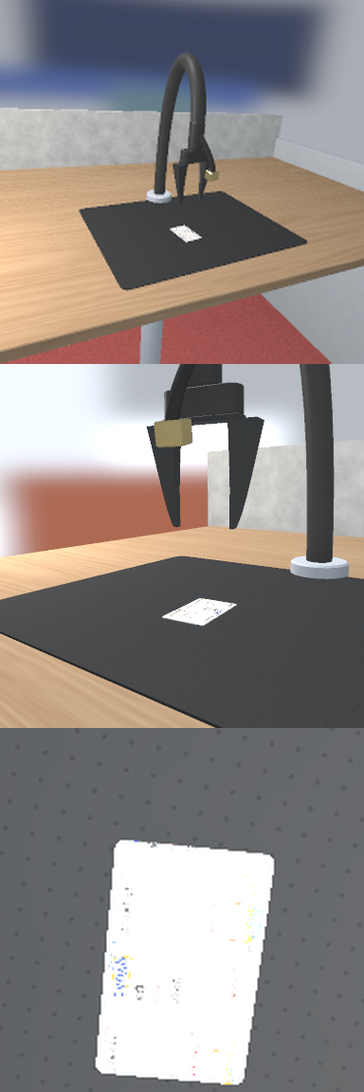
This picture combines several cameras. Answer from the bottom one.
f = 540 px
Looking through the camera, the spot at pixel (x=155, y=988) is about 0.195 m away.
The estimated depth of the spot at pixel (x=210, y=1078) from the camera is 0.205 m.
In camera coordinates, the card at (x=183, y=960) has a depth of 0.193 m.
The z-distance from the camera to the spot at pixel (x=63, y=828) is 0.180 m.
